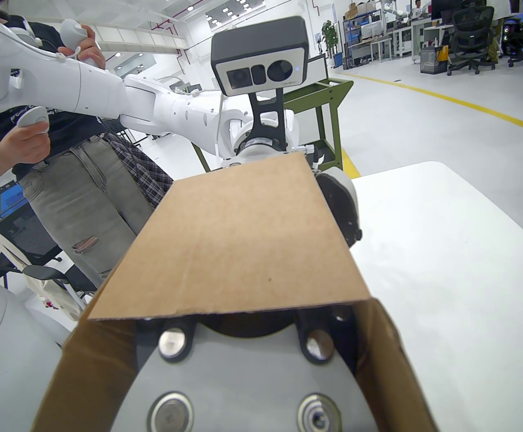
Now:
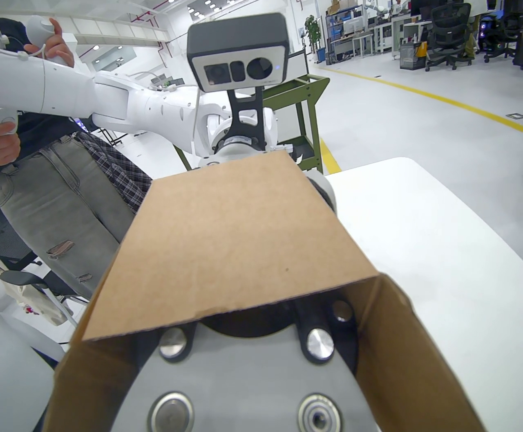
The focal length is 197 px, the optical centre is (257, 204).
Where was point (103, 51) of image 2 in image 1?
[124, 58]
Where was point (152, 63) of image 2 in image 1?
[171, 70]
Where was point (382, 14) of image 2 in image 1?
[401, 18]
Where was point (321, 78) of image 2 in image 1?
[343, 81]
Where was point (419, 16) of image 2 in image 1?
[440, 20]
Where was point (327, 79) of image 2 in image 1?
[351, 82]
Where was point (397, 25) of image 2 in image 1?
[417, 29]
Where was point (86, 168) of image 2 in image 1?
[113, 167]
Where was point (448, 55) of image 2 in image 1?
[471, 59]
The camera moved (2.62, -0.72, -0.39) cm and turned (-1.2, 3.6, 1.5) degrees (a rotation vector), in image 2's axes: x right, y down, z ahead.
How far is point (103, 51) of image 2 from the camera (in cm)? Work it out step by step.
Match in image 1: (124, 58)
Lens distortion: too large to triangulate
Estimated depth: about 405.6 cm
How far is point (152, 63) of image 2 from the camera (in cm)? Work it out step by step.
Match in image 1: (171, 70)
Lens distortion: too large to triangulate
Estimated depth: about 448.6 cm
